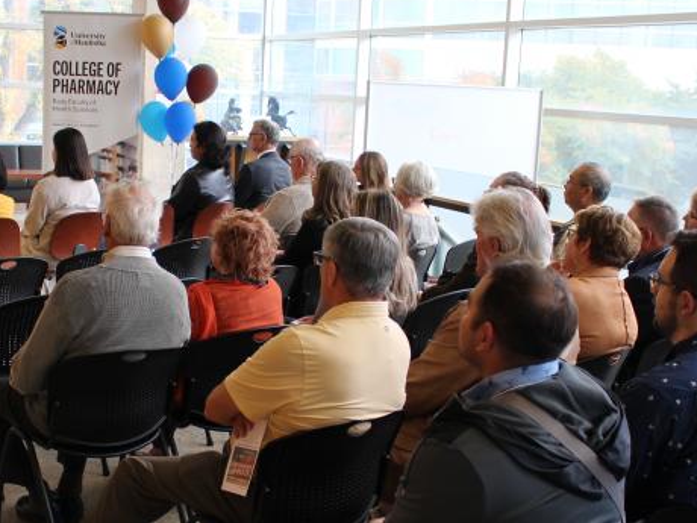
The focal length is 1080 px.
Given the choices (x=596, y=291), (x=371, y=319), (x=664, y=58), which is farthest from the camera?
(x=664, y=58)

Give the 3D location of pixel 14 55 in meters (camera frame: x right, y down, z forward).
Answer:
(-4.48, -2.77, 14.29)

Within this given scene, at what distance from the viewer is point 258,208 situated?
268 inches

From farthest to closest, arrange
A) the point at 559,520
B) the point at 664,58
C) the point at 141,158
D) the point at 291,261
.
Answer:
the point at 141,158
the point at 664,58
the point at 291,261
the point at 559,520

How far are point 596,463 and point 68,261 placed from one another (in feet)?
11.0

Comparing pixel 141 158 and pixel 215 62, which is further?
pixel 215 62

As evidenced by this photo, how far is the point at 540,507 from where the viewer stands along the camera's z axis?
6.84 ft

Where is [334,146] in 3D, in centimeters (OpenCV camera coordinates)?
(-20, -147, 1398)

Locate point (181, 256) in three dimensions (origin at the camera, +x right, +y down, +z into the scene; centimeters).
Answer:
(-85, -2, 541)

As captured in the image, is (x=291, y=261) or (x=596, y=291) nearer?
(x=596, y=291)

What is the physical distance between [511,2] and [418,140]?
4.88 ft

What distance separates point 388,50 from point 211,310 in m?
9.37

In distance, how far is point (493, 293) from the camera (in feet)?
7.37

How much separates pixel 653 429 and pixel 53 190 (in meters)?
4.39

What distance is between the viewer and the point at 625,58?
893cm

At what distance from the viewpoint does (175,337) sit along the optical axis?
3459mm

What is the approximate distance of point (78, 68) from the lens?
9286 millimetres

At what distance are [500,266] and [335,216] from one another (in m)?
2.99

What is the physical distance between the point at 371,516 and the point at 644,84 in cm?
629

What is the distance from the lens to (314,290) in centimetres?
522

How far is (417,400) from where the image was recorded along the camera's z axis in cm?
311

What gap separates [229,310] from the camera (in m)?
3.65

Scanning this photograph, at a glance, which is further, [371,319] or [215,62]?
[215,62]
